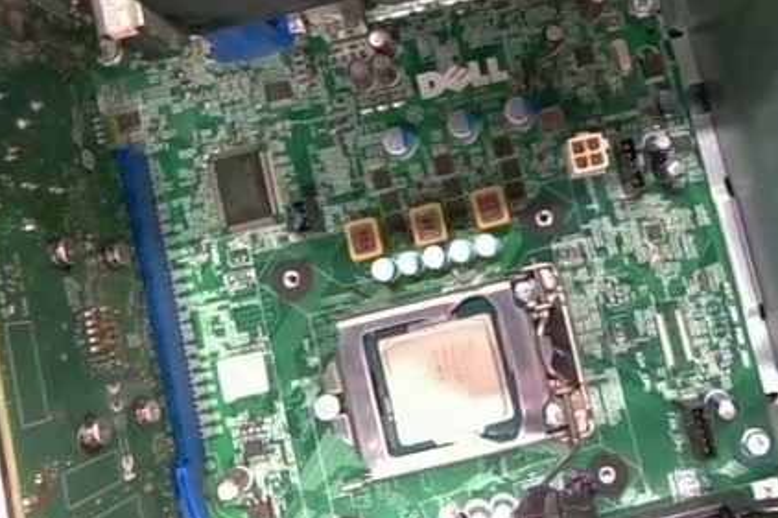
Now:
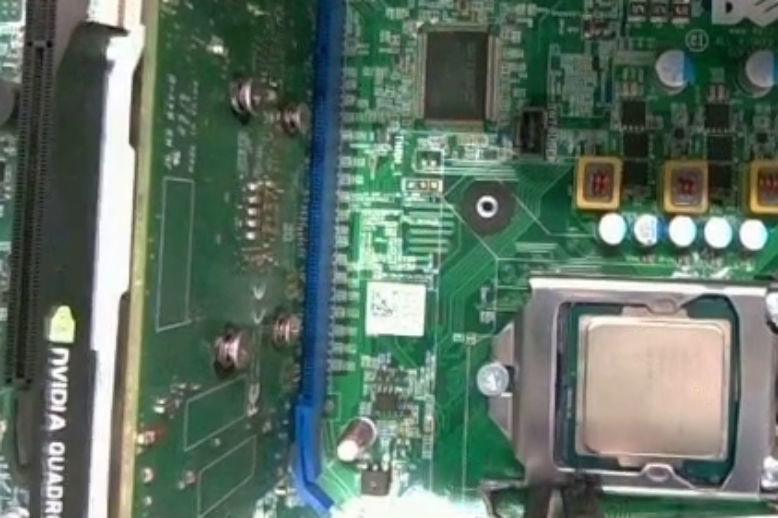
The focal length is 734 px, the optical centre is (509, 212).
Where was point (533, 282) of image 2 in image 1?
[339, 326]
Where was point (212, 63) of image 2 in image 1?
[28, 237]
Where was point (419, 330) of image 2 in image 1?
[265, 387]
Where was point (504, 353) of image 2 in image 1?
[332, 385]
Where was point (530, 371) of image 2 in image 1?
[354, 393]
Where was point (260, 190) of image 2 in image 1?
[96, 315]
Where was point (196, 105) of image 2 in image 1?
[20, 270]
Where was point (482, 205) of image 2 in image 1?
[287, 279]
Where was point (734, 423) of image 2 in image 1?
[514, 387]
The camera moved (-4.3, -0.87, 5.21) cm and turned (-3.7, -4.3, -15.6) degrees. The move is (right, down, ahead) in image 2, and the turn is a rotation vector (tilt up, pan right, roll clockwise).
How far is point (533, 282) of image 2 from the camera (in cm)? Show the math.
Same point in image 1: (339, 326)
Lens distortion: small
Corrected for the turn = (339, 326) rotated by (3.7, 4.3, 15.6) degrees = (379, 236)
Shift in x = 379 - 533 = -154 px
Pixels from centre = 379 - 509 = -130 px
Depth = (focal length × move right - pixels from centre × move ahead) / shift = (734 × (-4.3) - (-130) × 5.21) / (-154) = (-3156.2 - (-677.3)) / (-154) = -2478.9 / (-154) = 16.1 cm
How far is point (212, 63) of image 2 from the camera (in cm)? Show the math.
Same point in image 1: (28, 237)
Lens distortion: small
Corrected for the turn = (28, 237) rotated by (3.7, 4.3, 15.6) degrees = (117, 72)
Shift in x = 117 - 212 = -95 px
Pixels from centre = 117 - 509 = -392 px
Depth = (focal length × move right - pixels from centre × move ahead) / shift = (734 × (-4.3) - (-392) × 5.21) / (-95) = (-3156.2 - (-2042.32)) / (-95) = -1113.88 / (-95) = 11.7 cm
